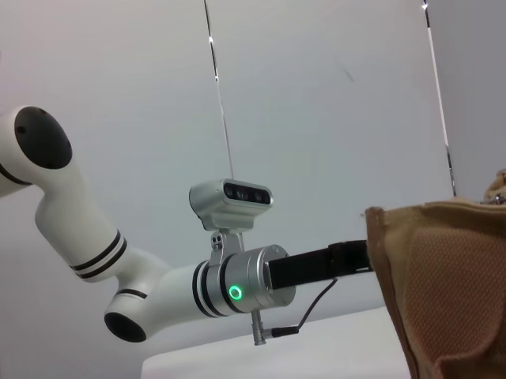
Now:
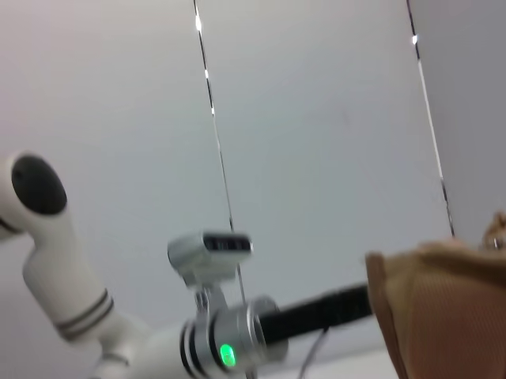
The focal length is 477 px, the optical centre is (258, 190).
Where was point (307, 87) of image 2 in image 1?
[312, 50]
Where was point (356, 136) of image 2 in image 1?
[360, 102]
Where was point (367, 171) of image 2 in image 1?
[371, 137]
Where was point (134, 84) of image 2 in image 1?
[137, 45]
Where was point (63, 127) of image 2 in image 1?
[66, 89]
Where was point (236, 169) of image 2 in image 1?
[240, 134]
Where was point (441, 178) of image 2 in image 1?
[446, 144]
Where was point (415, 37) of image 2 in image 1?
out of view
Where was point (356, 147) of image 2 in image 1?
[360, 112]
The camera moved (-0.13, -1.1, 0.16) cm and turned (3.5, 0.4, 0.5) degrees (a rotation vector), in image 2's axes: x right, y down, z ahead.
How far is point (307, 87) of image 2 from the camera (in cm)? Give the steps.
In image 1: (312, 50)
Lens distortion: small
With the camera's turn undone = (312, 50) rotated by (-3.5, -0.4, -0.5) degrees = (307, 81)
Parallax in y = 81 - 87 = -6 px, too small to triangulate
Depth: about 90.1 cm
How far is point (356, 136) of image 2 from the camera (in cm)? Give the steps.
In image 1: (360, 102)
Lens distortion: small
With the camera's turn undone = (360, 102) rotated by (-3.5, -0.4, -0.5) degrees = (355, 131)
Parallax in y = 131 - 136 = -5 px, too small to triangulate
Depth: about 90.4 cm
